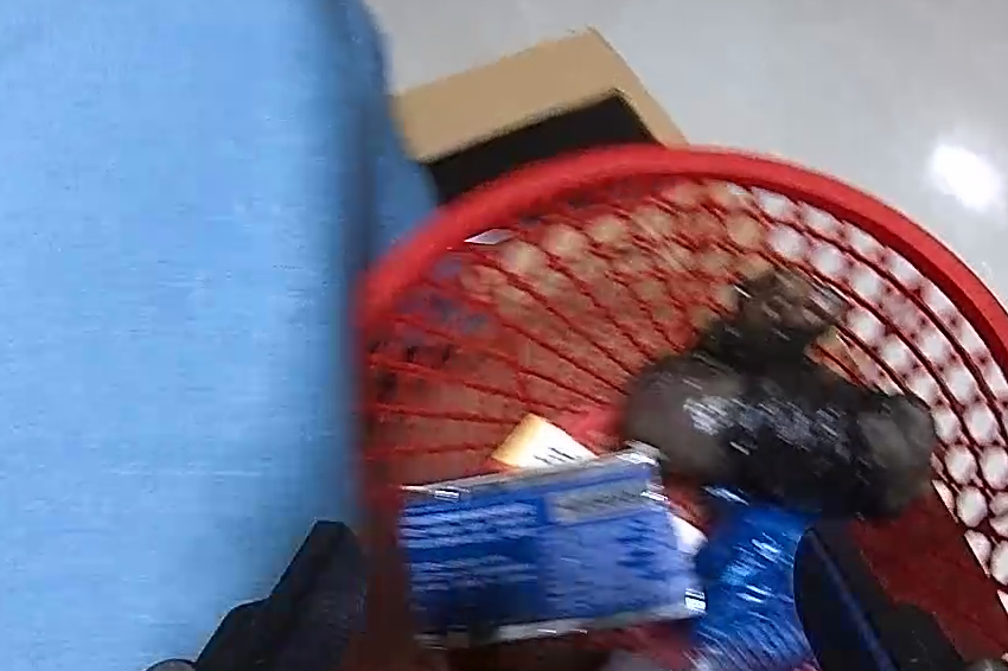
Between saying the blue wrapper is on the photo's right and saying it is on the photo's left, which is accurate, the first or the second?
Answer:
the first
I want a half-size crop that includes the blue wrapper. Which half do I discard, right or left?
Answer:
left
